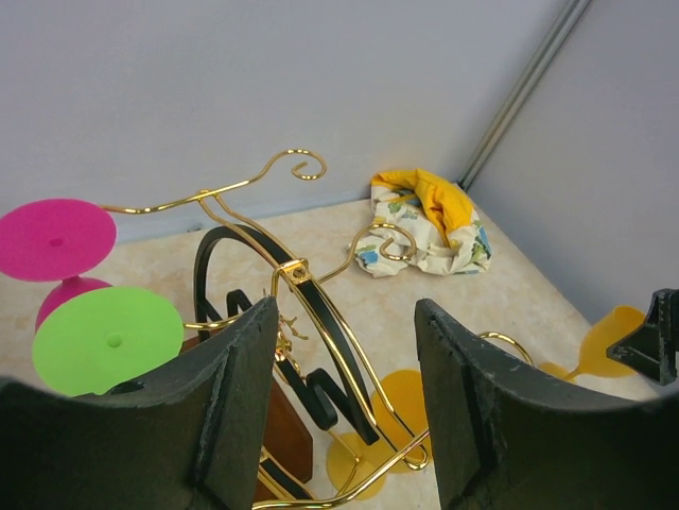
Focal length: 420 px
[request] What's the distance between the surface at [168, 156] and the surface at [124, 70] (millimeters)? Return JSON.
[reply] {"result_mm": 131}
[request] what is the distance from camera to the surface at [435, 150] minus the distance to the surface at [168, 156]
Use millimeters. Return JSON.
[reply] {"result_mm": 324}
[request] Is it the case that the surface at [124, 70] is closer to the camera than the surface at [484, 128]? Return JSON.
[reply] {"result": true}
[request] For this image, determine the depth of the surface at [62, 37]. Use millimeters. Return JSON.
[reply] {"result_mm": 405}
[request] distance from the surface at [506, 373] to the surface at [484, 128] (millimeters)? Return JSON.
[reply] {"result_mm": 938}
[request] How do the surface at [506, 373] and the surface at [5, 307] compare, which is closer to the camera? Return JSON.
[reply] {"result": "surface at [506, 373]"}
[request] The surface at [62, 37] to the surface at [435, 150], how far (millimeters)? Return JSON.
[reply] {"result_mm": 680}
